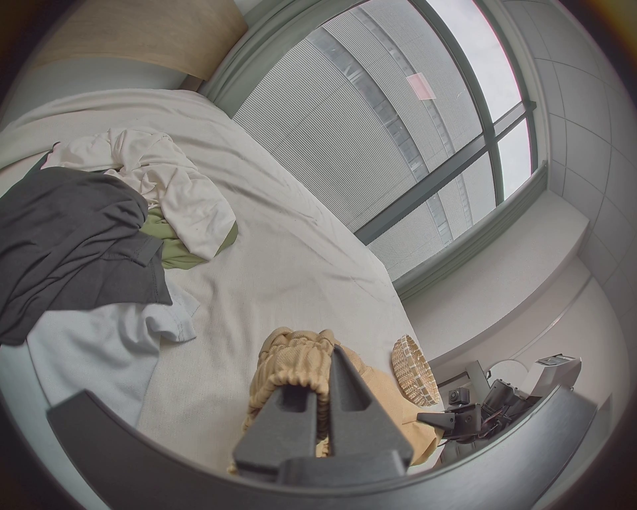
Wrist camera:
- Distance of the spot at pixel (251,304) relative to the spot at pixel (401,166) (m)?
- That's roughly 1.429m.
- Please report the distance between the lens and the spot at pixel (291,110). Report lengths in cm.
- I'd estimate 87.1cm.
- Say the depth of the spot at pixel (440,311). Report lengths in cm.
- Around 158.7cm.
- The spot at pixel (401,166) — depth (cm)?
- I'd estimate 118.3cm.
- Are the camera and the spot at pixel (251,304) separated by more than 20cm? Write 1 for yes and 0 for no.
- 1
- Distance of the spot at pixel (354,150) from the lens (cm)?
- It's 108.1cm away.
